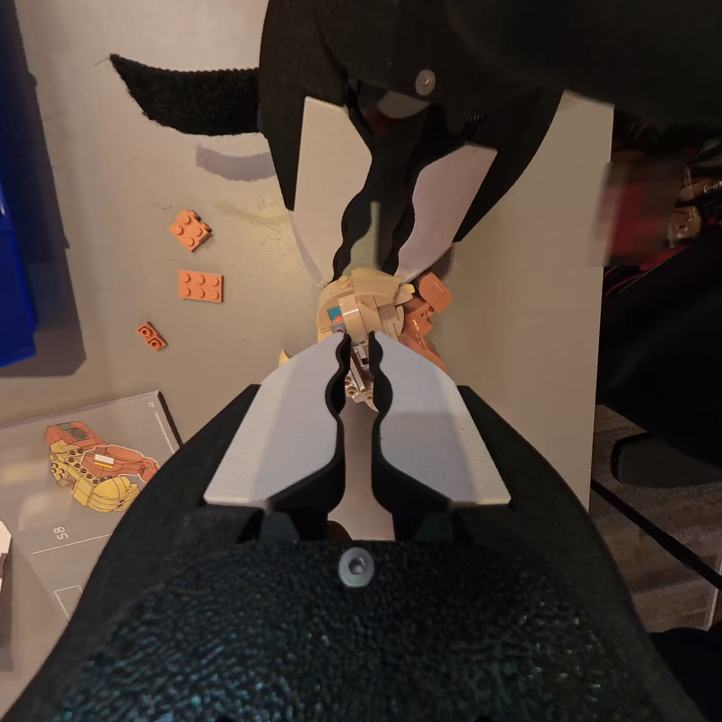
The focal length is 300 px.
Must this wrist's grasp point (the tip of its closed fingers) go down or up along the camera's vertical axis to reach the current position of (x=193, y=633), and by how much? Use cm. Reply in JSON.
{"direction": "down", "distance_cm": 4.9}

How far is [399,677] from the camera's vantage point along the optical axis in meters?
0.039

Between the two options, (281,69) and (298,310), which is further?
(298,310)

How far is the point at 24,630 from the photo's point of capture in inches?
9.09

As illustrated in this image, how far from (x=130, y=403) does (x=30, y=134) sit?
15.1 cm

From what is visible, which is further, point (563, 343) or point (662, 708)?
point (563, 343)

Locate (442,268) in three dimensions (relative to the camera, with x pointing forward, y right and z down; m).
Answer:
(0.199, 0.053, -0.061)

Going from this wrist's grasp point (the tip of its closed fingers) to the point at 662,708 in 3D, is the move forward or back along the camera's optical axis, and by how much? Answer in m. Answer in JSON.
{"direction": "back", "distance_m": 0.103}

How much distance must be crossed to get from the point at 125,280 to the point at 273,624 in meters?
0.205

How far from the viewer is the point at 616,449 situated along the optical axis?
401 mm

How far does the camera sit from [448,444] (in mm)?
75

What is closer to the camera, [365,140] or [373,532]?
[365,140]

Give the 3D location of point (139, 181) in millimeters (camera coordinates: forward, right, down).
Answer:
(168, -123, -100)

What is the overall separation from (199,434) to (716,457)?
0.396 m

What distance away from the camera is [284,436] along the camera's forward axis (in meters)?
0.077

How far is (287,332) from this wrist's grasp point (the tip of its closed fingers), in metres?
0.073

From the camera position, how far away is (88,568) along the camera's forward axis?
0.221 meters

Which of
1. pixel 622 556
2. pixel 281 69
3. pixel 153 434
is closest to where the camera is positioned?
pixel 281 69

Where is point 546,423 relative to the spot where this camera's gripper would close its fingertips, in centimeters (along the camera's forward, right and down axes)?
(9.6, 14.7, 6.0)

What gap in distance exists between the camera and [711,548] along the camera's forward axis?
4.803ft

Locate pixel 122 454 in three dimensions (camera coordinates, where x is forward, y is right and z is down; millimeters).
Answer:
(203, -160, 62)

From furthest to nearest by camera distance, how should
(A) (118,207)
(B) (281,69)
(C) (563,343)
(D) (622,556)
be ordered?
(D) (622,556) → (C) (563,343) → (A) (118,207) → (B) (281,69)

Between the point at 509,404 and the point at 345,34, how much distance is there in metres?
0.225

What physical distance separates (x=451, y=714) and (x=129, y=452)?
23.6 cm

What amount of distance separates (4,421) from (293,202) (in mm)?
234

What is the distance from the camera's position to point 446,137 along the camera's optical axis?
11.4 cm

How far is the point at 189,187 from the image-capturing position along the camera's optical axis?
0.562ft
